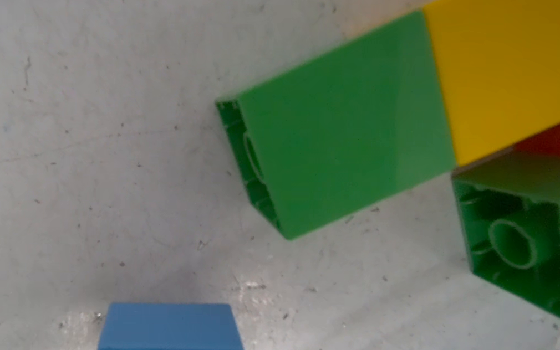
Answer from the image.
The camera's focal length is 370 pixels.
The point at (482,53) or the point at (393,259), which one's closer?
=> the point at (482,53)
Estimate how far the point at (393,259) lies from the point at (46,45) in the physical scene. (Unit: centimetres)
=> approx. 11.7 centimeters
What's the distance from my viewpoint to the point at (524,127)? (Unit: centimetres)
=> approx. 9.6 centimeters
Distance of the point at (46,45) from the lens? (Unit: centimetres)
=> approx. 8.8 centimeters
